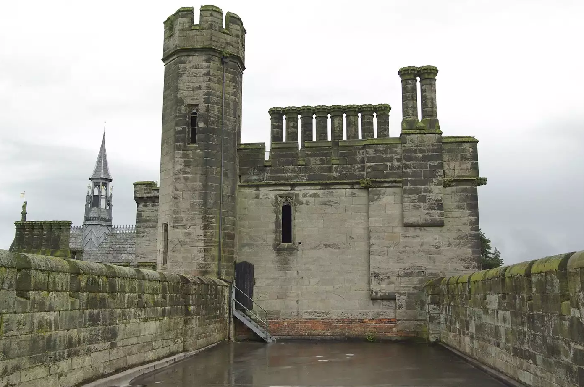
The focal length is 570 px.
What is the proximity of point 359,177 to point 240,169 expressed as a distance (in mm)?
3515

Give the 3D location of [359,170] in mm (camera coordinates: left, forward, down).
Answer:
(-1981, 16757, -685)

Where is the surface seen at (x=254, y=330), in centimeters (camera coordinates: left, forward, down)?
(102, 1538, 370)

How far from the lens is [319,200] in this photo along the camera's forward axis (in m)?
16.7

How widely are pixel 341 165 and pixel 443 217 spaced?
3264mm

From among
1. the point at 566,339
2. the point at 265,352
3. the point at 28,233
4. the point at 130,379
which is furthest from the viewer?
the point at 28,233

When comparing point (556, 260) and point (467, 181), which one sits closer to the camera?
point (556, 260)

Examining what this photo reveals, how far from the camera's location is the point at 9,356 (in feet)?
18.8

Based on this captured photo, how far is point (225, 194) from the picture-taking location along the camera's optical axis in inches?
627

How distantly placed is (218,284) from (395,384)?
23.3 feet

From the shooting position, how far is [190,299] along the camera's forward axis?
12004 millimetres

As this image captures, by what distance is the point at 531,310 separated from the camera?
282 inches

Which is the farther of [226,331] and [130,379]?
[226,331]

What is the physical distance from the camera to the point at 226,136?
16185mm

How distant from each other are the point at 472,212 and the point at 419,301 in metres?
2.92

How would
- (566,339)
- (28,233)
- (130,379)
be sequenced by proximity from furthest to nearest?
1. (28,233)
2. (130,379)
3. (566,339)

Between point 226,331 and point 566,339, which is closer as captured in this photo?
point 566,339

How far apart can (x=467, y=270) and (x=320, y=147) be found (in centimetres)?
542

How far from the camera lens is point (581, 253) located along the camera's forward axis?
230 inches

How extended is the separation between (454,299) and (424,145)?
220 inches

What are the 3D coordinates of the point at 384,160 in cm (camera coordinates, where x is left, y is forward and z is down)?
(-268, 1661, -95)

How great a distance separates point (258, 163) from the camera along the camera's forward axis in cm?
1699

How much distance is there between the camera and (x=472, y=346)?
35.0 feet
